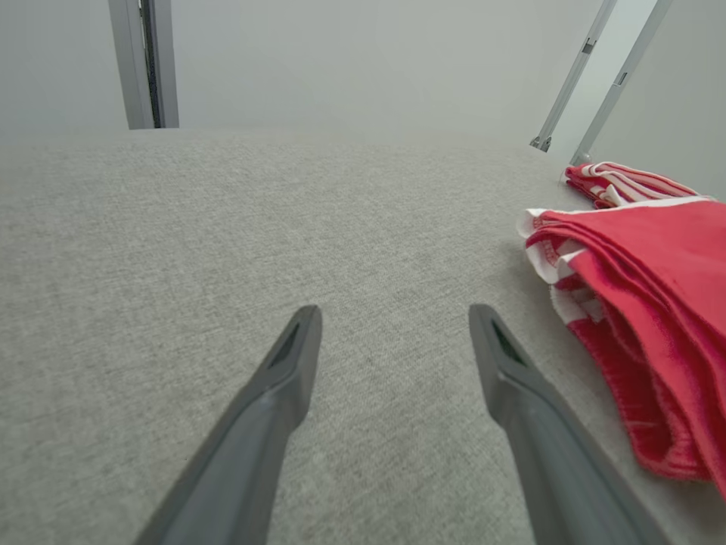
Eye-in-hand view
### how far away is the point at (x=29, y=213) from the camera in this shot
It's roughly 0.17 meters from the lens.

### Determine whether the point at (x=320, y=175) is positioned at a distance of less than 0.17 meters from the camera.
No.

